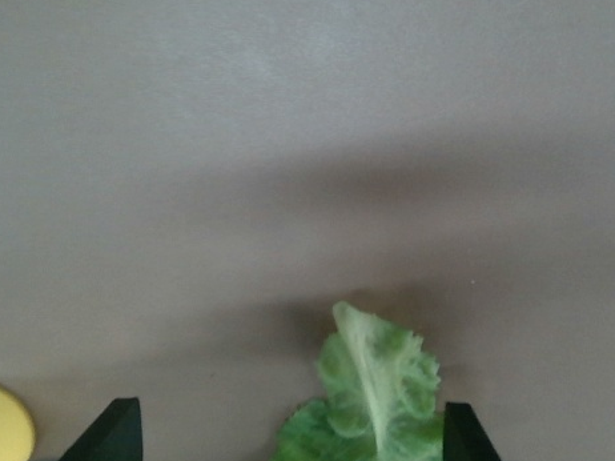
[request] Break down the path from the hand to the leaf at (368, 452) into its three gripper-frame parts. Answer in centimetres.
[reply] Right by 3 centimeters, down by 7 centimeters and forward by 10 centimeters
